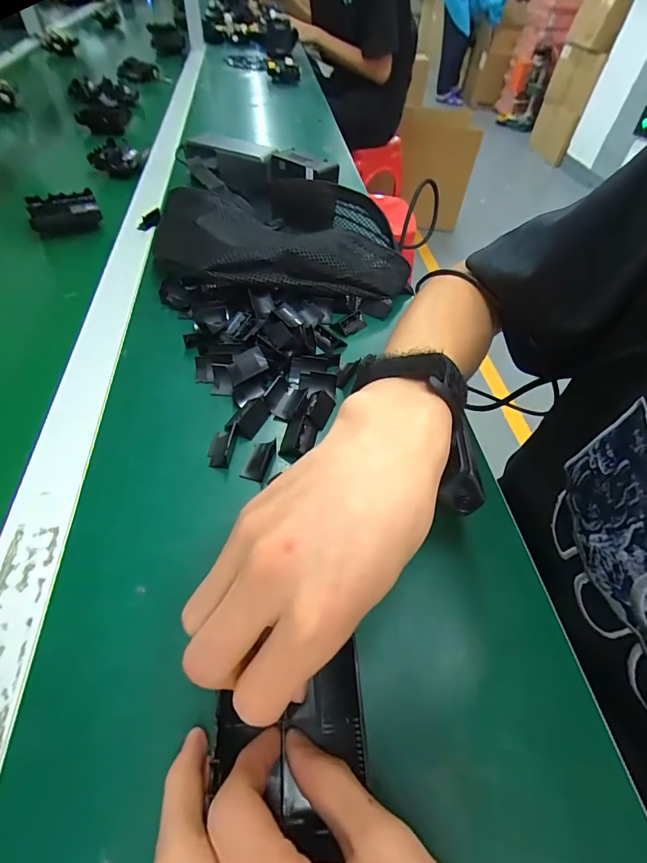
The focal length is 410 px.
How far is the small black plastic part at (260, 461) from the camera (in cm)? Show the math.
Endpoints: (274, 439), (253, 481)
Physical size ≈ 3.5 cm
Size in the image = sqrt((274 - 253)^2 + (481 - 439)^2) = 47 px
Depth = focal length * physical size / size in the image = 410 * 3.5 / 47 = 30.5 cm
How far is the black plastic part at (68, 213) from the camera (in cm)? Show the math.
Endpoints: (29, 222), (101, 211)
Physical size ≈ 9.2 cm
Size in the image = sqrt((101 - 29)^2 + (222 - 211)^2) = 73 px
Depth = focal length * physical size / size in the image = 410 * 9.2 / 73 = 51.7 cm
